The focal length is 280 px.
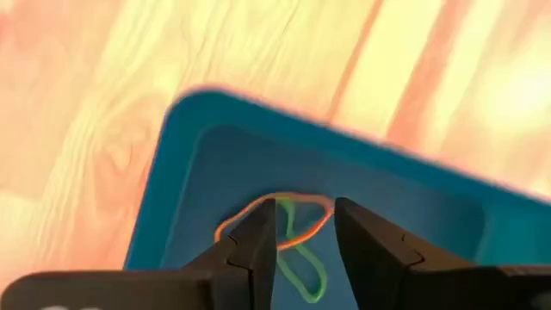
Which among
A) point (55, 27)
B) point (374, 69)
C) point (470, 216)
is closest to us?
point (55, 27)

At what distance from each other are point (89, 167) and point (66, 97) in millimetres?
41

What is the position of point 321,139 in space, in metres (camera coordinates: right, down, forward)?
(0.028, -0.012, 0.178)

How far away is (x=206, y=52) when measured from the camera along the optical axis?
170mm

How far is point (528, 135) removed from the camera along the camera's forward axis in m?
0.22

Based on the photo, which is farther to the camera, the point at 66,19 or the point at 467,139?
the point at 467,139

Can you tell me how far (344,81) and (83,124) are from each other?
0.536 feet

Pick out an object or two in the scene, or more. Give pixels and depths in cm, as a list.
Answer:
- teal bin [207,139]: 17.5 cm

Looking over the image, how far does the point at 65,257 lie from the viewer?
164 millimetres

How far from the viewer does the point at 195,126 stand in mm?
170

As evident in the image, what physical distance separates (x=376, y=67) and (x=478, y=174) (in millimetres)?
118

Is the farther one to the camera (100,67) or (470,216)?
(470,216)

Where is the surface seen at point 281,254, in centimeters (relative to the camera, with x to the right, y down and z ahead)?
(0.2, 6.6, 19.1)

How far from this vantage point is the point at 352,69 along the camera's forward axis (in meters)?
0.19

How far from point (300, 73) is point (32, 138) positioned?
0.16m

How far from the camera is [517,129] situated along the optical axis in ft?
0.72

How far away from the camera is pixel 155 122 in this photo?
0.17 meters

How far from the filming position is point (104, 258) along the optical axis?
0.17 m
